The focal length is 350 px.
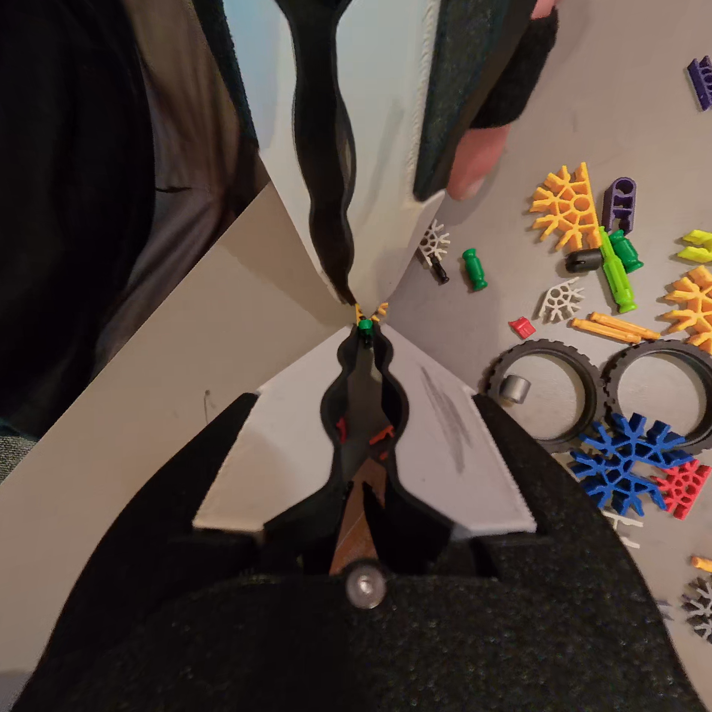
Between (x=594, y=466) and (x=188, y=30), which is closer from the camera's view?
(x=594, y=466)

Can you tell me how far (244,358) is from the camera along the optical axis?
0.162 meters

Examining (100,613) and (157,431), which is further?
(157,431)

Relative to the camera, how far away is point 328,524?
0.073 meters

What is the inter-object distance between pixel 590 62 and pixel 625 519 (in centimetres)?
19.8

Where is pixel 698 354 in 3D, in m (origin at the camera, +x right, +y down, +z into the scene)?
(0.129, 0.000, 0.125)

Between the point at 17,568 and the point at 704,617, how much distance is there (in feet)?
0.926

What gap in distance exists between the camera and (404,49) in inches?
2.79

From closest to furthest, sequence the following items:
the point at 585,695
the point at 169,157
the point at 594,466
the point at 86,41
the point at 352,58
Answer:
the point at 585,695, the point at 352,58, the point at 594,466, the point at 86,41, the point at 169,157

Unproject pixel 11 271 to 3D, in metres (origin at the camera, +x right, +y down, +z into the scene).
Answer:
(-0.192, -0.047, 0.202)

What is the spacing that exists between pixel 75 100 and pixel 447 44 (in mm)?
266

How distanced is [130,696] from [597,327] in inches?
6.48

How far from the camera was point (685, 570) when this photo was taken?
12.0cm

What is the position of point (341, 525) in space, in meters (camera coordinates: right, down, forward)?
(-0.006, 0.071, 0.141)

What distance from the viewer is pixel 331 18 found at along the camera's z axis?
3.51 inches

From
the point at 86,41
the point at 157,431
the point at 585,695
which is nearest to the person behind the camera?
the point at 585,695

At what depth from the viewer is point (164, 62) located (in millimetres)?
295

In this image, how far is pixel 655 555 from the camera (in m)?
0.123

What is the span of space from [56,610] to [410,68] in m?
0.239

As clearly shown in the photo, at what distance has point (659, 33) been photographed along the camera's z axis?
0.509 ft

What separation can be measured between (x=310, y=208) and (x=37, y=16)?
240mm

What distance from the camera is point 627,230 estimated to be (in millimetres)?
138

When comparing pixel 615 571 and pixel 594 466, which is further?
pixel 594 466
